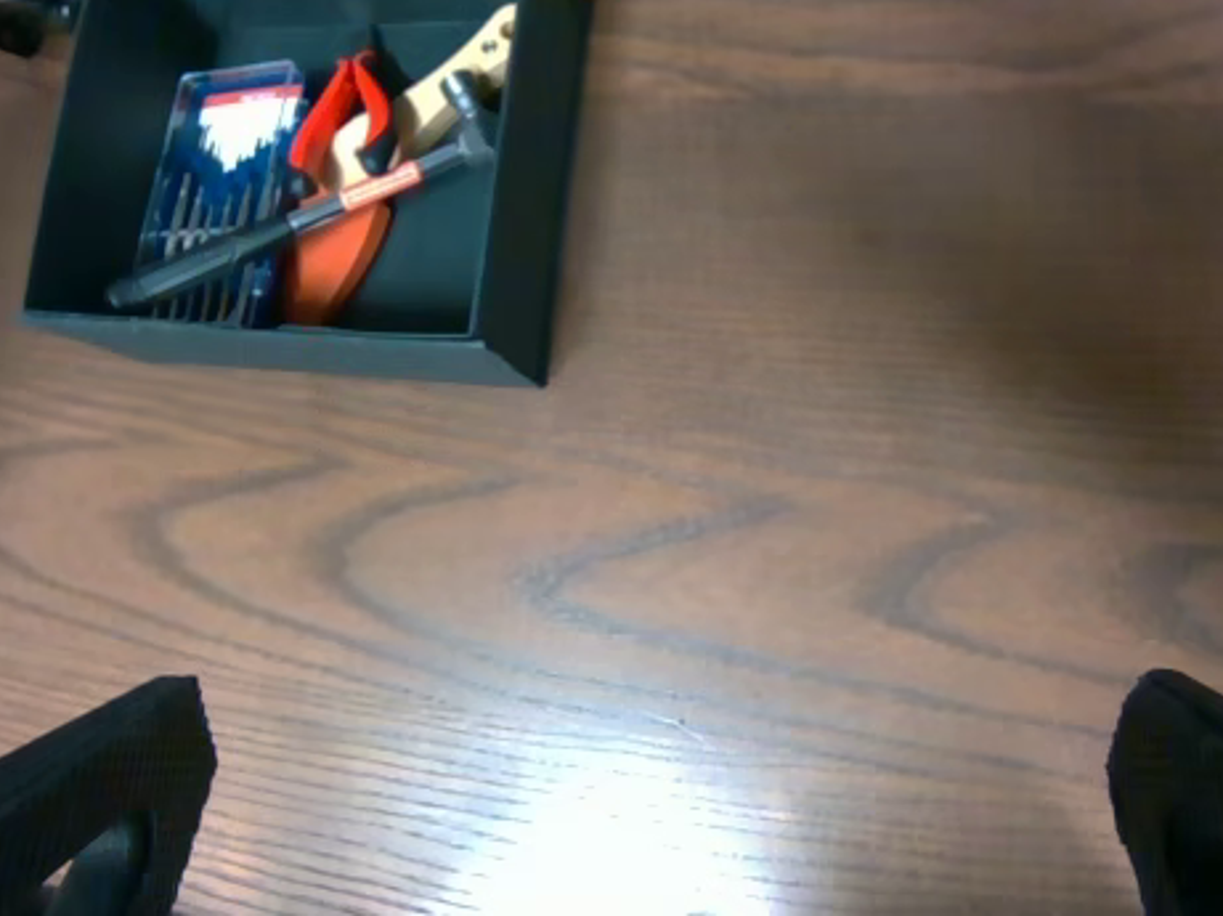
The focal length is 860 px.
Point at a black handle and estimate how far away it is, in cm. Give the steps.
Pixel: (181, 274)
Opposite edges: (110, 300), (292, 232)
Apparent span = sqrt((292 - 110)**2 + (300 - 232)**2) = 194 px
Physical span ~ 7.8 cm
Distance from the camera = focal length * physical span / apparent span = 860 * 7.8 / 194 = 34.6 cm
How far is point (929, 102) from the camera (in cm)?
36.3
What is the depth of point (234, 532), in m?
0.387
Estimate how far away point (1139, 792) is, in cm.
8.8
